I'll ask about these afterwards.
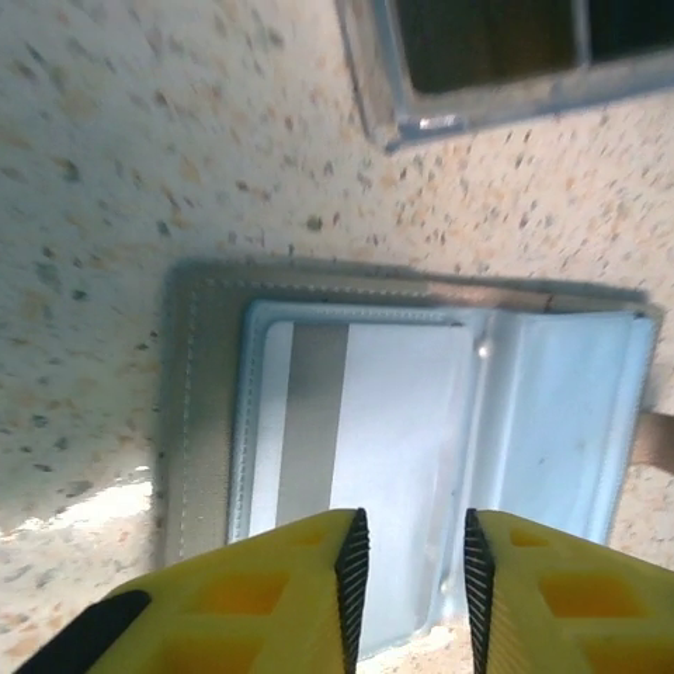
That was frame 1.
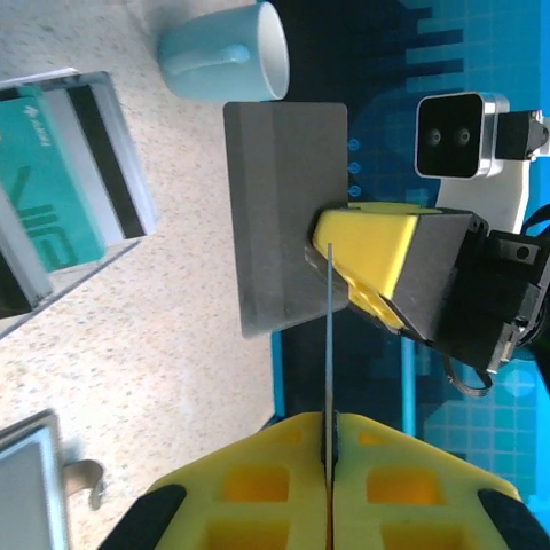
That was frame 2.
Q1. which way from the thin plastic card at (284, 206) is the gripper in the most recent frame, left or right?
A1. right

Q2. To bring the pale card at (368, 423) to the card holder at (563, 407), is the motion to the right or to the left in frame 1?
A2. right

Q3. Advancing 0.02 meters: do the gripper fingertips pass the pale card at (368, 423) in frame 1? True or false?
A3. false

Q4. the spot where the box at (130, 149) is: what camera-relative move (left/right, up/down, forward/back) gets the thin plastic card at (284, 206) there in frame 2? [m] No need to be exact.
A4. left by 0.09 meters, then up by 0.04 meters, then forward by 0.08 meters

